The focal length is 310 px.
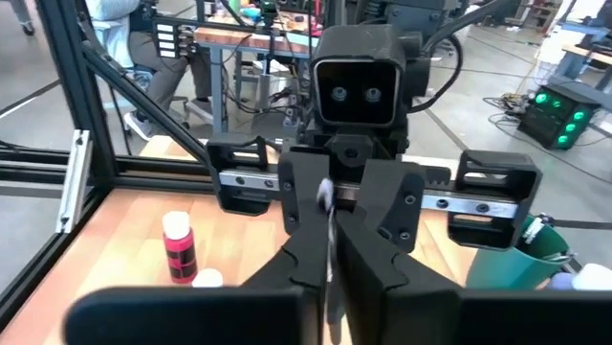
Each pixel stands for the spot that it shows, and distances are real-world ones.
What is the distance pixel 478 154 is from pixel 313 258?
126 mm

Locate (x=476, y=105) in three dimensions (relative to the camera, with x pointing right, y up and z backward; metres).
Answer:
(2.071, 0.776, -3.706)

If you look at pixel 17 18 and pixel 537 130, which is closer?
pixel 537 130

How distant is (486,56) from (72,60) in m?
6.093

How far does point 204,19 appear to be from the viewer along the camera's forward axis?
165.9 centimetres

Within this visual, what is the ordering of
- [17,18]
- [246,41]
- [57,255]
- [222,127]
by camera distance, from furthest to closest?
1. [17,18]
2. [222,127]
3. [246,41]
4. [57,255]

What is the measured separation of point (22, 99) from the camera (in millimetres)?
2456

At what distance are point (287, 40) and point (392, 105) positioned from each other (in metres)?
1.531

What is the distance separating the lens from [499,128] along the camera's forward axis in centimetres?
320.2

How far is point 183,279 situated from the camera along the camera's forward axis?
392 mm

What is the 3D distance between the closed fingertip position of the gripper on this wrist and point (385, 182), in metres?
0.054

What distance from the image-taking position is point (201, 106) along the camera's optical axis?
2364 mm

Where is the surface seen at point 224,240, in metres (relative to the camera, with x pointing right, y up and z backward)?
(-0.121, -0.104, -0.467)

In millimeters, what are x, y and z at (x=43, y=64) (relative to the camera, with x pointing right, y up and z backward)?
(-2640, 1068, -3110)

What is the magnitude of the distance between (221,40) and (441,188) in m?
1.637

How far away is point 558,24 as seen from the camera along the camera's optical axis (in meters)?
3.341

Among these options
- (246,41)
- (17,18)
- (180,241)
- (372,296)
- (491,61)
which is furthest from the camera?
(491,61)

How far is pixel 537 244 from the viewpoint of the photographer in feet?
1.275

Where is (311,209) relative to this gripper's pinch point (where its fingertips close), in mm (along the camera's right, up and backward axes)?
(-7, 0, -43)

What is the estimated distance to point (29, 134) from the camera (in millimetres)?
2072

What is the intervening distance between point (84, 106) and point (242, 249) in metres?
0.310

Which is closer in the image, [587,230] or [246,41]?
[246,41]

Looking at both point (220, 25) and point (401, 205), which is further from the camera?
point (220, 25)

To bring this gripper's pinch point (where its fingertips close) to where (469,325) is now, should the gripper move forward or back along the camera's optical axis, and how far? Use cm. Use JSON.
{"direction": "back", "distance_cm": 7.3}

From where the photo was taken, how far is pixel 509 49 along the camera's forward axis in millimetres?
5183

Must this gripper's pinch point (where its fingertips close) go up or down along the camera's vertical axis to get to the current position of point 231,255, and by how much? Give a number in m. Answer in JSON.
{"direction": "down", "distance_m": 0.103}

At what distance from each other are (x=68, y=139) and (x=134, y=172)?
2.018 metres
